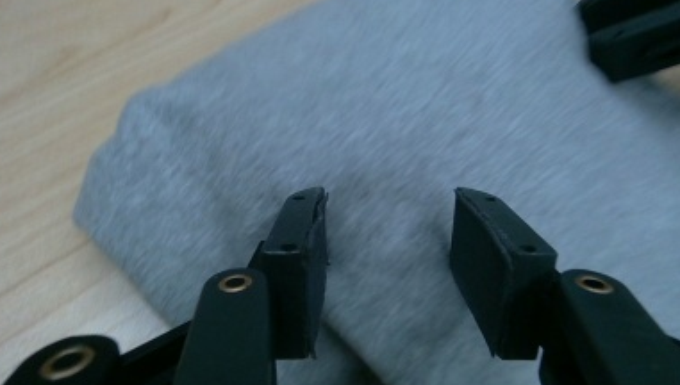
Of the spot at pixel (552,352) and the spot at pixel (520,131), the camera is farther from the spot at pixel (520,131).
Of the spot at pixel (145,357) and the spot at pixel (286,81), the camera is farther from the spot at pixel (286,81).
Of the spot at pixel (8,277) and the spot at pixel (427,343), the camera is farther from the spot at pixel (8,277).
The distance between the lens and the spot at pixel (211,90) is 0.122m.
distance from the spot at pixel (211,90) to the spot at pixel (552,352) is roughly 0.113m
